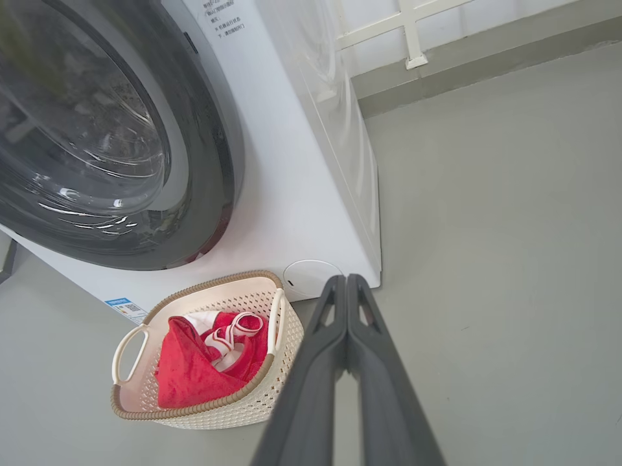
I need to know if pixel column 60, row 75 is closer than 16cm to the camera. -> No
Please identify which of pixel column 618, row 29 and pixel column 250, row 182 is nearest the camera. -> Pixel column 250, row 182
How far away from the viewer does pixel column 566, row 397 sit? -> 32.2cm
